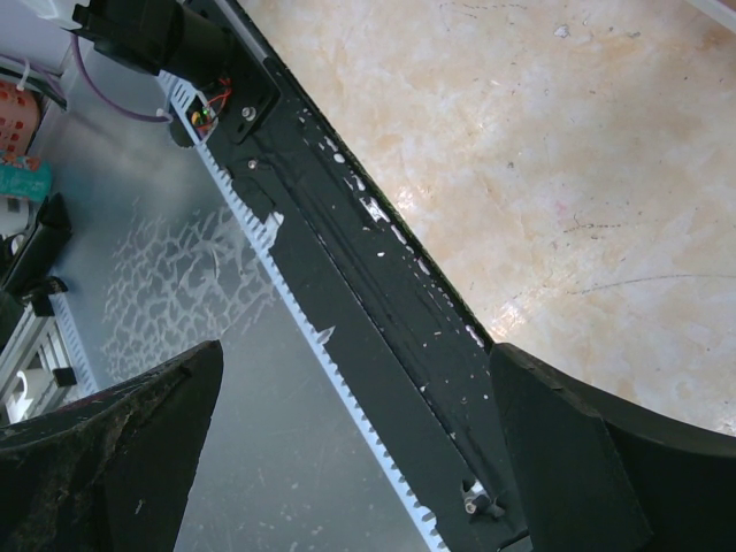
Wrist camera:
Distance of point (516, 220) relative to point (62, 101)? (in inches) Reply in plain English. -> As the crow flies, point (62, 101) to point (516, 220) is 27.7 in.
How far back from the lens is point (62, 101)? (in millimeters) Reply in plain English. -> The depth of point (62, 101) is 668 mm.
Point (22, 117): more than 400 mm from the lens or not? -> Yes.
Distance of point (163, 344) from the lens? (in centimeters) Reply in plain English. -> The distance from the camera to point (163, 344) is 52.0 cm.
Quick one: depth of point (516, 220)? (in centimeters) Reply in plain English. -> Seen from the camera, point (516, 220) lies at a depth of 30.8 cm.
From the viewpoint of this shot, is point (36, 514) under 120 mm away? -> Yes.
